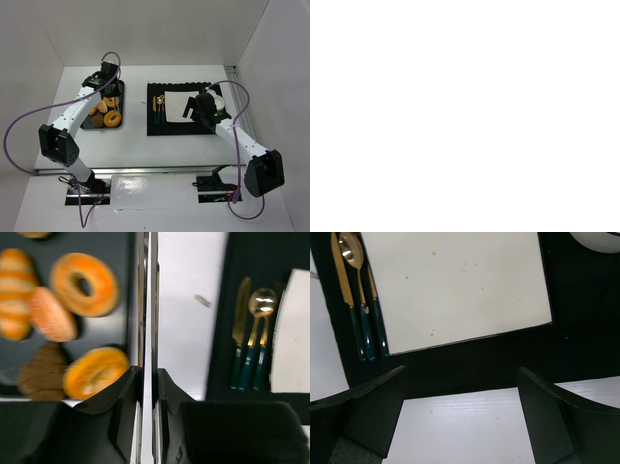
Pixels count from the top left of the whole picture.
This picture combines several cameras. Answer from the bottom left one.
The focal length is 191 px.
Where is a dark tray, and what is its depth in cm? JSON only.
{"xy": [116, 261], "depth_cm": 29.7}
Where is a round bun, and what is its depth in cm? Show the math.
Position in the image: (50, 314)
Opposite edges: (37, 330), (62, 306)
Size in pixels = sqrt((62 - 37)^2 + (330 - 306)^2) = 35 px
Physical size ≈ 4.8 cm
Depth = focal length * physical size / size in pixels = 191 * 4.8 / 35 = 26.2 cm
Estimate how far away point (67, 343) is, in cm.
31.2
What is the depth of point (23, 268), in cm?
26.6
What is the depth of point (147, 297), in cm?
31.0
